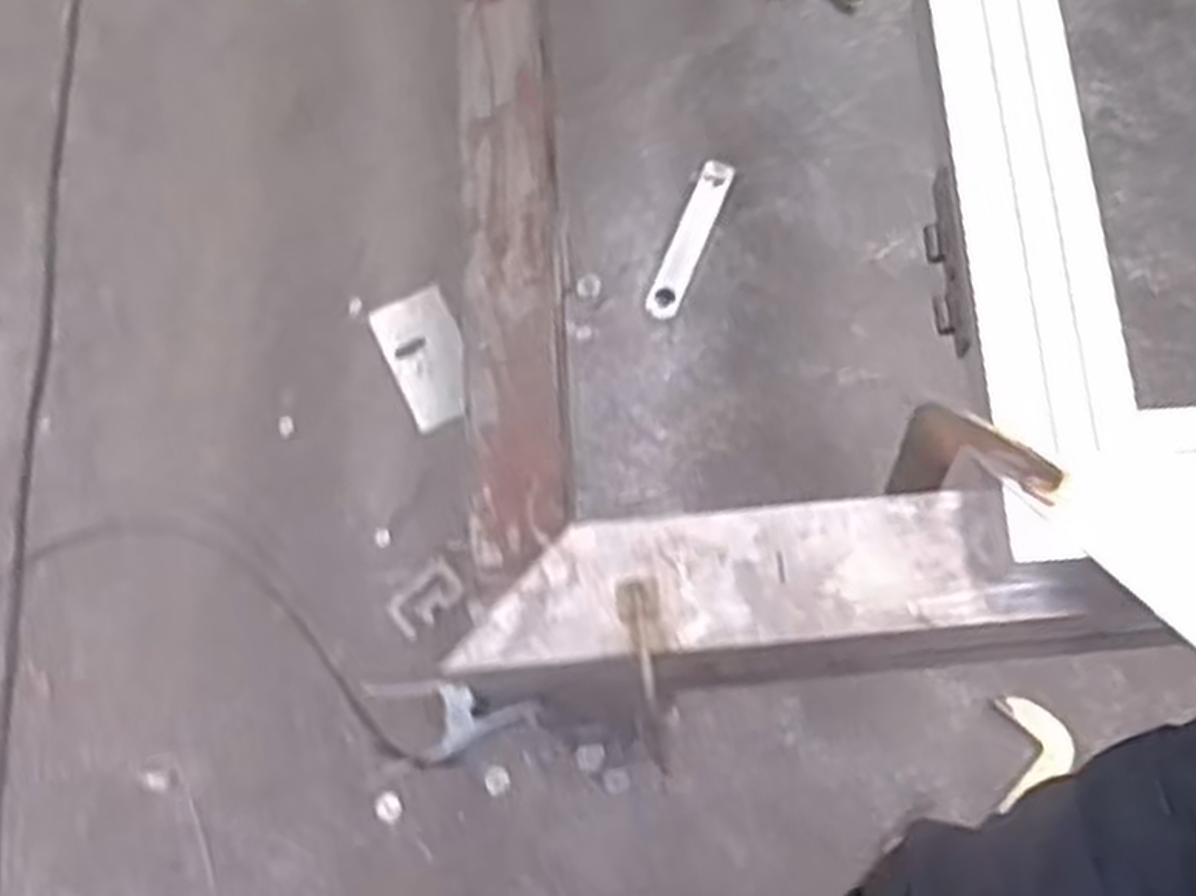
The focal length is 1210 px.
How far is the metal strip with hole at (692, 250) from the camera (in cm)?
160.5
